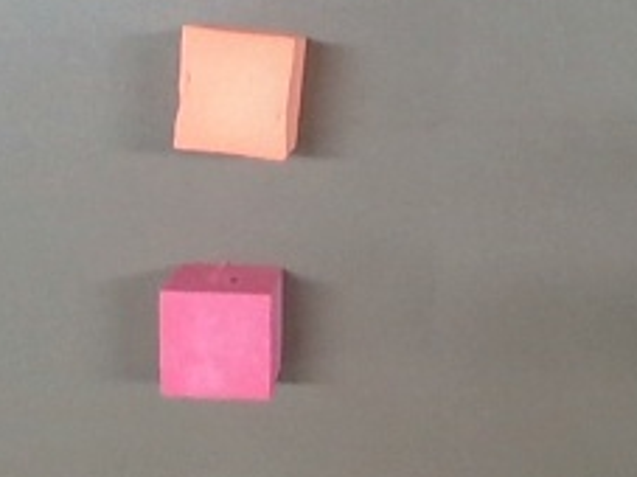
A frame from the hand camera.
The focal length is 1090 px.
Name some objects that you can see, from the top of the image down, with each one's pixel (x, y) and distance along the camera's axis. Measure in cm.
- orange cube: [239, 88]; 55.4 cm
- pink cube: [220, 324]; 58.2 cm

